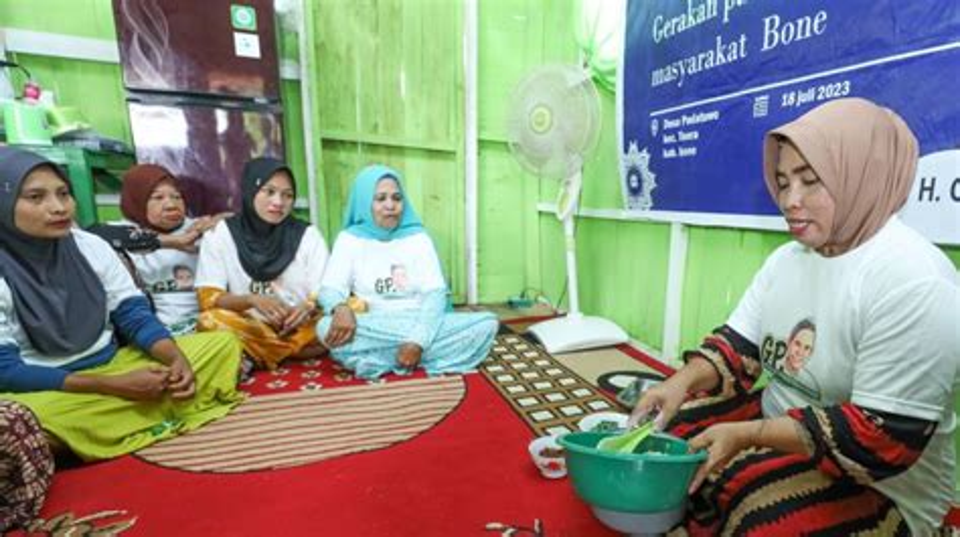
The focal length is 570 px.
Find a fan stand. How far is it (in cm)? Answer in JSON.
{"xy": [574, 321], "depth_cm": 258.1}
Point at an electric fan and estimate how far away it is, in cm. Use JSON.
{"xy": [562, 159], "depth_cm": 236.5}
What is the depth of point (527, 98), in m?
2.354
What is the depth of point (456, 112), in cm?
309.2
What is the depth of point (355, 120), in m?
2.933
